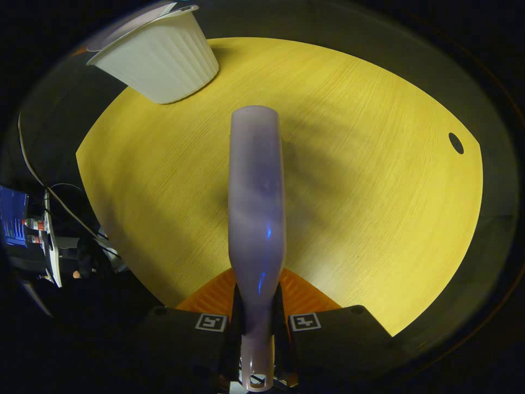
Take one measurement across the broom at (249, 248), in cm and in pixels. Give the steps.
True span ≈ 3.2 cm
Edge pixels: (228, 248), (284, 248)
Apparent span = 284 - 228 = 56 px
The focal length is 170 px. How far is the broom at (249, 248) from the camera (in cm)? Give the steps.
Distance = focal length × true span / apparent span = 170 × 3.2 / 56 = 9.7 cm
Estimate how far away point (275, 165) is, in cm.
10.1
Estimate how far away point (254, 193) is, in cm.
9.6
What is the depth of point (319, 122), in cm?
15.2
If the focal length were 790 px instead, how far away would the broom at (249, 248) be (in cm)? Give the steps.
Distance = focal length × true span / apparent span = 790 × 3.2 / 56 = 45.1 cm
